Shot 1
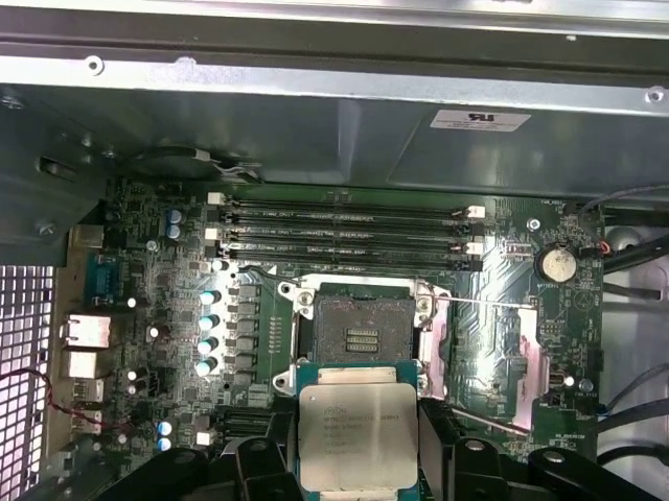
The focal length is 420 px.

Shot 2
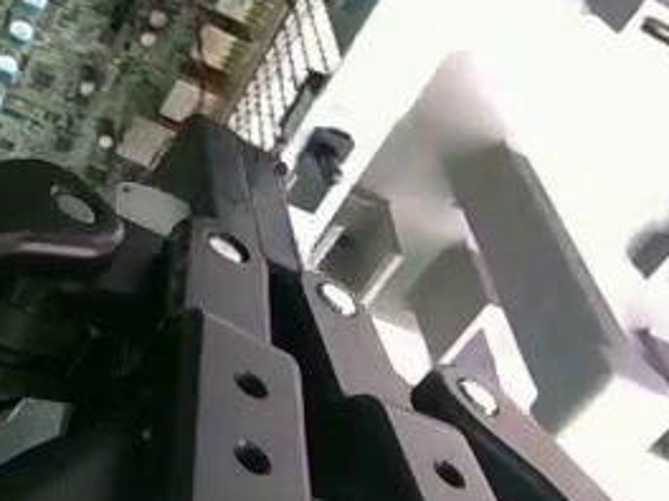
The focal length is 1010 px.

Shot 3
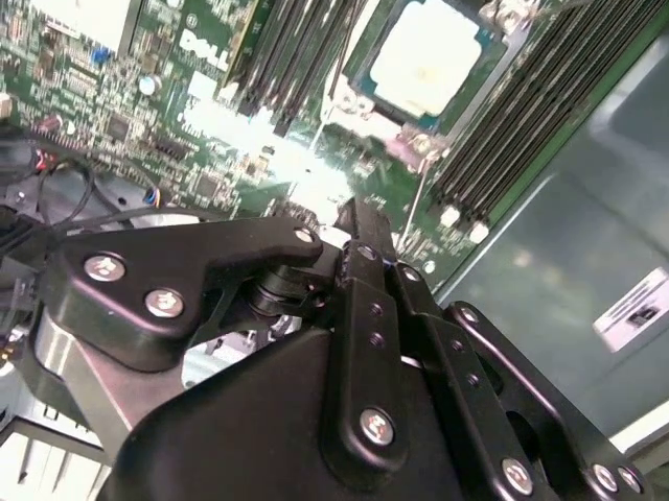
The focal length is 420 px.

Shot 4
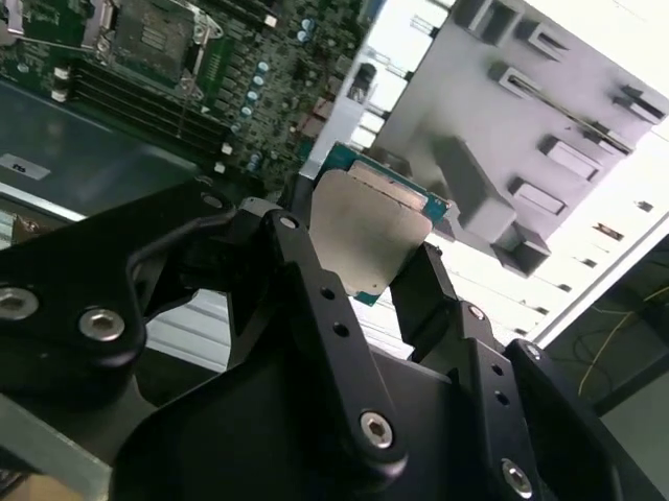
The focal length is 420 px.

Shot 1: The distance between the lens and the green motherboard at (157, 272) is 10 inches.
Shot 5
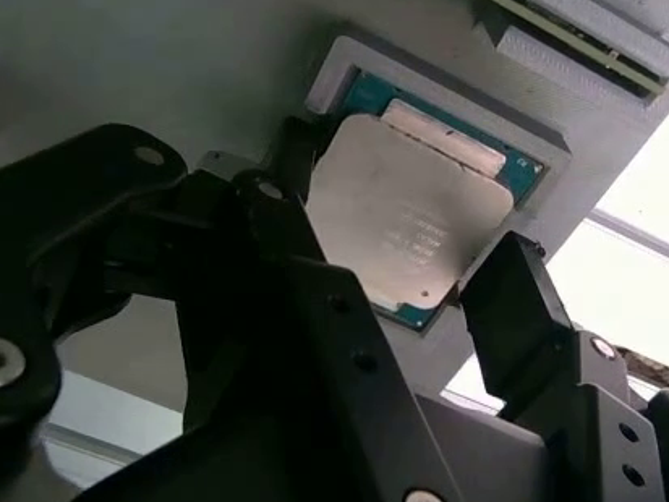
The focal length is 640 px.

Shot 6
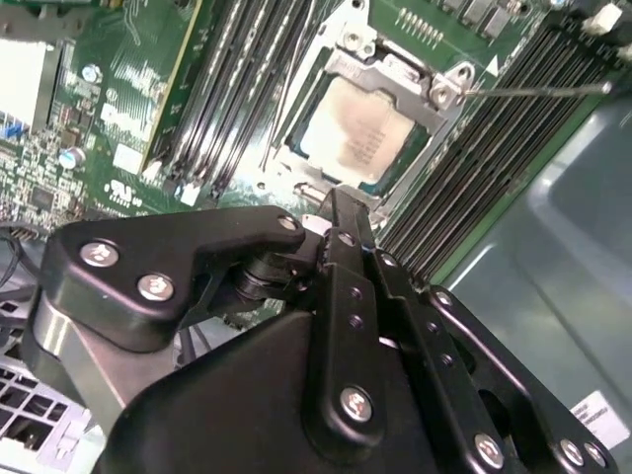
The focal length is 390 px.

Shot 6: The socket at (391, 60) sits 6 inches from the camera.
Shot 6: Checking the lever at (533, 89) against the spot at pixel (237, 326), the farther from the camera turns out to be the spot at pixel (237, 326).
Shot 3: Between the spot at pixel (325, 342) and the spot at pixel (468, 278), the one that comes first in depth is the spot at pixel (325, 342).
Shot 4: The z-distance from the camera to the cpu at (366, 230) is 6 inches.
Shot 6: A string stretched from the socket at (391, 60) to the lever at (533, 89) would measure 3 inches.
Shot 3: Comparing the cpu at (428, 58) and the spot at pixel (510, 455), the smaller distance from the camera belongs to the spot at pixel (510, 455).
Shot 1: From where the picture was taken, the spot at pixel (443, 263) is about 10 inches away.
